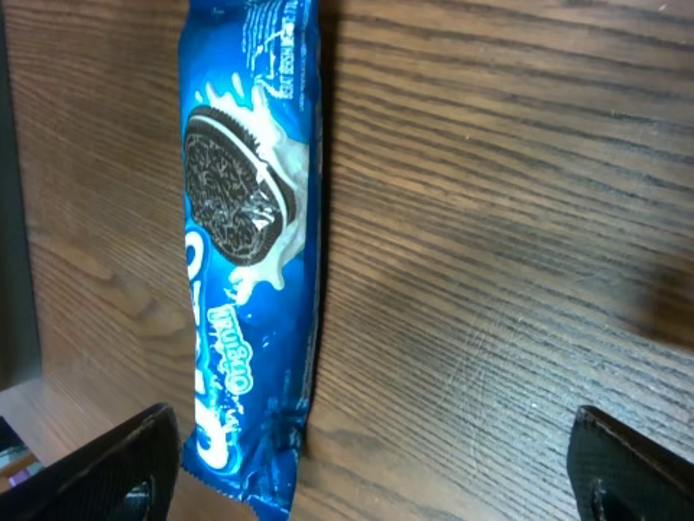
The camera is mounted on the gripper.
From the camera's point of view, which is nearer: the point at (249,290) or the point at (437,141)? point at (437,141)
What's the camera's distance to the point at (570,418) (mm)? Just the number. 124
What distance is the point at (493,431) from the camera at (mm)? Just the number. 140
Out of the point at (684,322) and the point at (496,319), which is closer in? point at (684,322)
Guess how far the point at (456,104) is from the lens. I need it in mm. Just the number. 123
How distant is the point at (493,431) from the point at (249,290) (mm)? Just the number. 87
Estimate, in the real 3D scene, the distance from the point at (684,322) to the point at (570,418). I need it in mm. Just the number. 40
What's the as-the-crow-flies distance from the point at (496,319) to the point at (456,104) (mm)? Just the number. 60
